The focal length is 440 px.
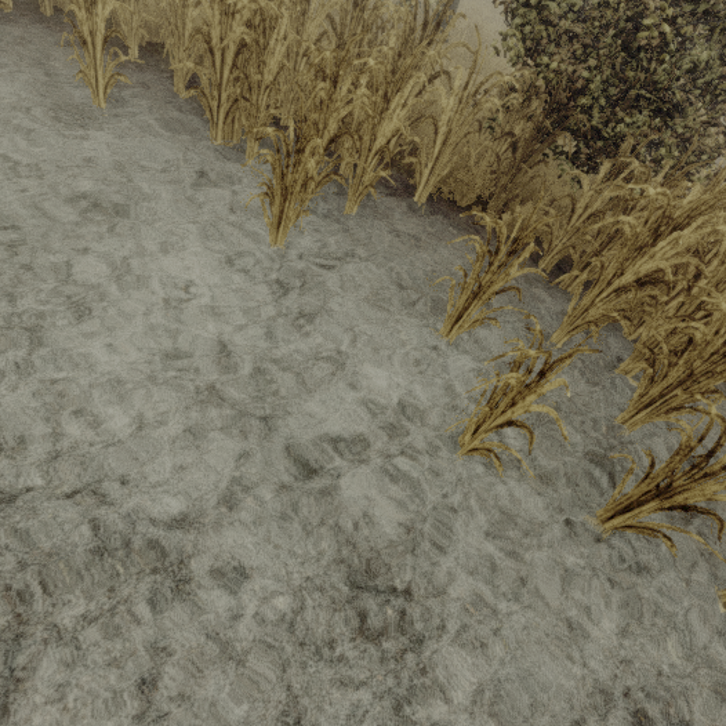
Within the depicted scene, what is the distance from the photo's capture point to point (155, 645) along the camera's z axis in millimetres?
1938

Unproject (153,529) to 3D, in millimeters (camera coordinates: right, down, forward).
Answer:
(-1063, 839, 2213)

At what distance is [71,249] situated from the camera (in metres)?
3.14

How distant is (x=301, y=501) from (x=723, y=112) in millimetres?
6650

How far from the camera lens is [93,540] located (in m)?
2.09

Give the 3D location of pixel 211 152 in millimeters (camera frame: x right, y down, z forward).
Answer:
(-1616, -2247, 4547)

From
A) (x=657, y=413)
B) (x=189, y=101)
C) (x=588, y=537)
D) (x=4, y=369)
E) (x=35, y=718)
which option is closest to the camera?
(x=35, y=718)

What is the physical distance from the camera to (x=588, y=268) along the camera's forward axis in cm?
483

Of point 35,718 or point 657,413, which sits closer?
point 35,718

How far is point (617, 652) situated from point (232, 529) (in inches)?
89.7

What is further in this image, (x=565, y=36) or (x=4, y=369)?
(x=565, y=36)

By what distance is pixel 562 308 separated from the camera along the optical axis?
481 cm

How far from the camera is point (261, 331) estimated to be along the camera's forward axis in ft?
10.7

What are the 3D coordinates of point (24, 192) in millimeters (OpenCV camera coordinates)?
(-2702, -1360, 3329)

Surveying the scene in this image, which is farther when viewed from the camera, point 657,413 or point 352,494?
point 657,413

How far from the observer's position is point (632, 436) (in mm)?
3866

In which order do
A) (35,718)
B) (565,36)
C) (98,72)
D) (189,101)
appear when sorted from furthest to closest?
(189,101) > (565,36) > (98,72) > (35,718)

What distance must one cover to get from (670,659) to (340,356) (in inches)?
106

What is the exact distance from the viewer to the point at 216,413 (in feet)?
8.92

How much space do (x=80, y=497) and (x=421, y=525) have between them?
6.16ft

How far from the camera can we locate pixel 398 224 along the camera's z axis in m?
4.82

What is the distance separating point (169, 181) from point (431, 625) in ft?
13.5

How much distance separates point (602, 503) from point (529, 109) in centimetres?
419
